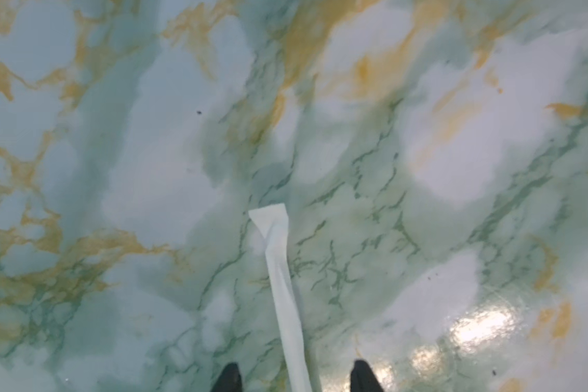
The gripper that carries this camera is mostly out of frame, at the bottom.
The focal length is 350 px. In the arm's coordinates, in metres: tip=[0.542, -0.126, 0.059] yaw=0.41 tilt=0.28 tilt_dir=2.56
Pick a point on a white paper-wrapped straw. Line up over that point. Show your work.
White paper-wrapped straw: pixel (288, 300)
Where the gripper would land: (303, 298)
Gap right in the image ≈ -0.006 m
Gap up in the image ≈ -0.001 m
Image right, in the arm's axes = (cos(yaw), sin(yaw)) = (cos(0.41), sin(0.41)) = (0.917, 0.399)
Image up, in the arm's axes = (-sin(yaw), cos(yaw)) = (-0.399, 0.917)
Move = gap right × image right + gap up × image up = -0.006 × (0.917, 0.399) + (-0.001) × (-0.399, 0.917) = (-0.005, -0.003) m
Goal = tip + move = (0.542, -0.126) + (-0.005, -0.003) = (0.537, -0.129) m
Length of the move = √((-0.005)² + (-0.003)²) = 0.006 m
Already lined up (within 0.02 m)? 0.006 < 0.02, so yes
